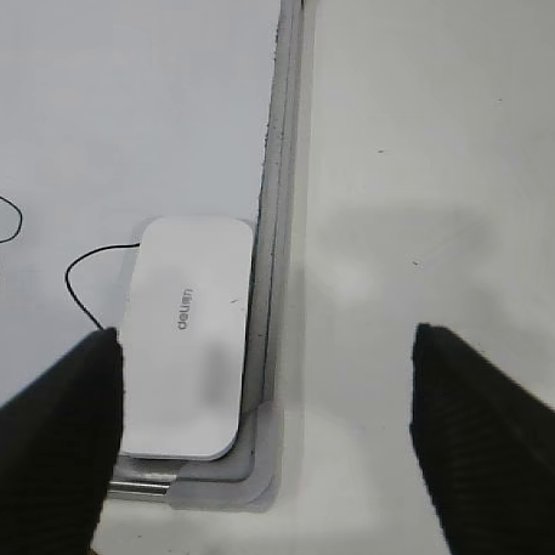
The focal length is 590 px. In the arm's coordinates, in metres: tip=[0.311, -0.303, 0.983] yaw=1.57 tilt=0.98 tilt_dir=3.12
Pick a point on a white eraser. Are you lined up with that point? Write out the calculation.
White eraser: at (188, 334)
Spot straight below the gripper: (251, 505)
Gap right in the image ≈ -0.030 m
Gap up in the image ≈ 0.073 m
Image right, in the arm's axes = (cos(yaw), sin(yaw)) = (cos(1.57), sin(1.57)) = (0.001, 1.000)
Image up, in the arm's axes = (-sin(yaw), cos(yaw)) = (-1.000, 0.001)
Move = gap right × image right + gap up × image up = -0.030 × (0.001, 1.000) + 0.073 × (-1.000, 0.001) = (-0.073, -0.030) m
New position = tip + move = (0.311, -0.303) + (-0.073, -0.030) = (0.238, -0.333) m
Distance to move = √((-0.073)² + (-0.030)²) = 0.079 m
Lined up (within 0.02 m)? 0.079 ≥ 0.02, so no
